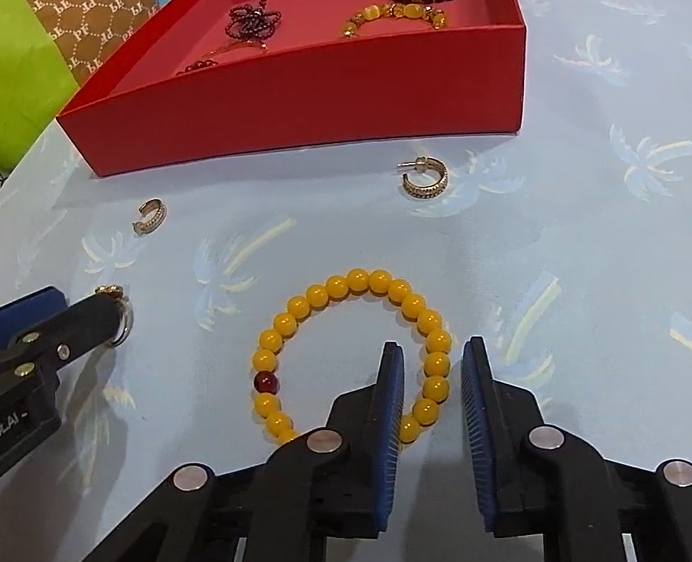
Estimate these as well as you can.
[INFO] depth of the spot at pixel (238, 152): 20 centimetres.
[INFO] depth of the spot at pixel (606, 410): 10 centimetres.
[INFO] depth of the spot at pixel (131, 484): 13 centimetres.
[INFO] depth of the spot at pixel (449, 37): 13 centimetres.
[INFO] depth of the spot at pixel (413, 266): 15 centimetres.
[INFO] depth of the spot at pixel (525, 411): 8 centimetres.
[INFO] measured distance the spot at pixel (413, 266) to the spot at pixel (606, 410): 8 centimetres.
